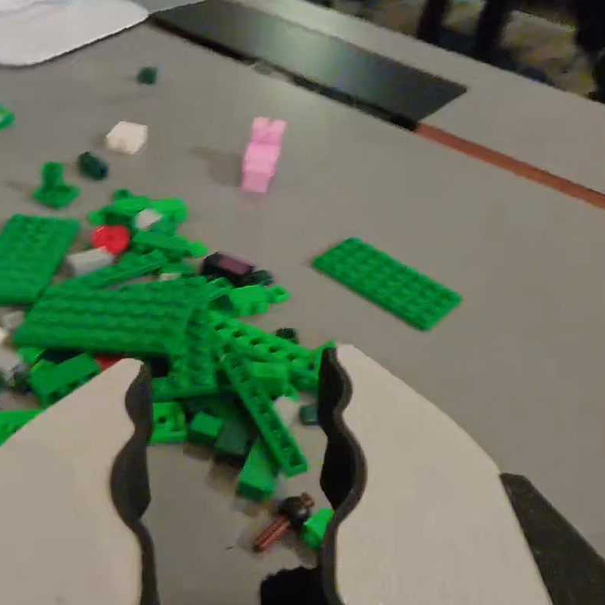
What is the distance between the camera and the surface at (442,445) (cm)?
9.9 centimetres.
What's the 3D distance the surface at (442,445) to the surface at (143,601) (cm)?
5.3 centimetres.
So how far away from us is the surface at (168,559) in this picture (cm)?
17.3 centimetres.
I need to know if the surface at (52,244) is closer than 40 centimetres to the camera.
Yes.
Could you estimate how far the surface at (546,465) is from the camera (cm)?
23.1 centimetres.
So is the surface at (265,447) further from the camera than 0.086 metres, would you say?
Yes.
